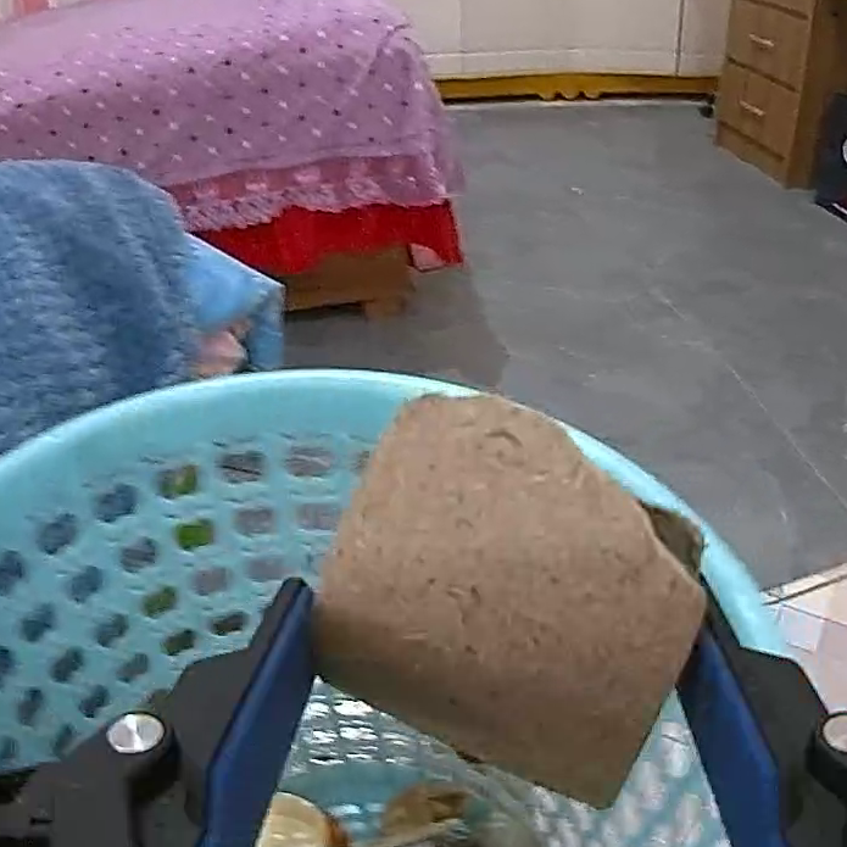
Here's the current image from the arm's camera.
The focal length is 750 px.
need width of the cardboard tube at (512, 590)
Reply in plain English.
=> It's about 5 cm across.
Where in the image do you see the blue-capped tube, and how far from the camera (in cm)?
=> I can't answer that: there isn't a blue-capped tube in the photo.
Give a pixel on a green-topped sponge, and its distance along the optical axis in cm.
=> I can't find the green-topped sponge in this picture.
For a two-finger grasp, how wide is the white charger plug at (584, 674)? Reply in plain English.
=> I don't see the white charger plug anywhere in the frame.
